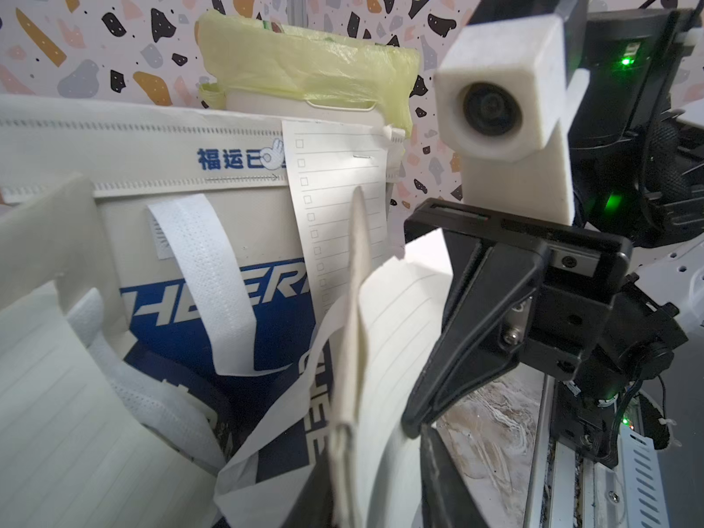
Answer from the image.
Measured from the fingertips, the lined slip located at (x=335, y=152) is 15.1 cm away.
